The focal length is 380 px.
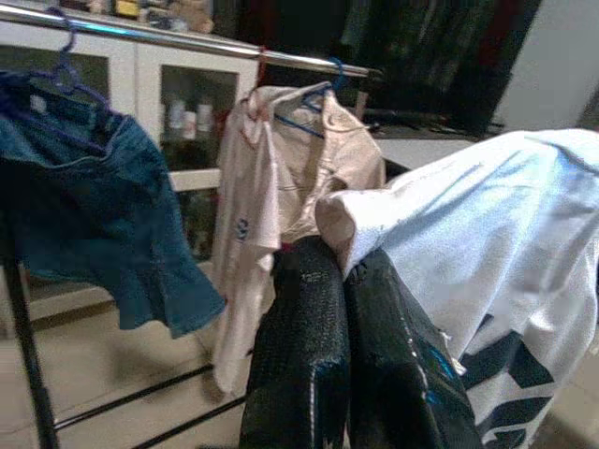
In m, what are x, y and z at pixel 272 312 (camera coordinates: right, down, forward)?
(-0.006, 0.015, 0.069)

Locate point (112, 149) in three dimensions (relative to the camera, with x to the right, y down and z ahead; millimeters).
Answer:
(-248, -105, 489)

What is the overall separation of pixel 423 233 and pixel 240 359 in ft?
2.839

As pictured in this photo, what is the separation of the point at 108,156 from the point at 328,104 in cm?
46.1

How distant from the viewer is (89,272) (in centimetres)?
68.4

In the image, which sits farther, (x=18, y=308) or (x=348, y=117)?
(x=348, y=117)

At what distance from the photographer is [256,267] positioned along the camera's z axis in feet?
2.388

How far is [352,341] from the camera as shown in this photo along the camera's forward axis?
0.065 m

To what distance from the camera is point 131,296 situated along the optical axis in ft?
2.171

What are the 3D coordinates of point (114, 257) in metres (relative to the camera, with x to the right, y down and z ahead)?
(-0.320, 0.048, 0.639)

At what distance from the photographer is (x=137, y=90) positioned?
37.03 inches

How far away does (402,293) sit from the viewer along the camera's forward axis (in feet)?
0.235

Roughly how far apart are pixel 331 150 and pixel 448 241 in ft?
2.271

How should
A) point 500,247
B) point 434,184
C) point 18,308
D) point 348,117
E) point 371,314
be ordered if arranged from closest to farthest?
point 371,314, point 434,184, point 500,247, point 18,308, point 348,117

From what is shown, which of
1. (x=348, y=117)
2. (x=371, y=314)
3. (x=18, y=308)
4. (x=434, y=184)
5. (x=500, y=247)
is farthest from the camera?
(x=348, y=117)

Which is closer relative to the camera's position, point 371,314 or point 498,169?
point 371,314

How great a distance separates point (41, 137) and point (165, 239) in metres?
0.235

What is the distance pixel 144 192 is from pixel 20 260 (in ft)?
0.943

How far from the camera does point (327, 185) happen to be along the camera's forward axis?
0.818 metres

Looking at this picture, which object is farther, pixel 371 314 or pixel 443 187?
pixel 443 187

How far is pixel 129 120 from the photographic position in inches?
20.11

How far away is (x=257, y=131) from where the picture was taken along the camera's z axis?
31.18 inches

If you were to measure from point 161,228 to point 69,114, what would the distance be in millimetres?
219
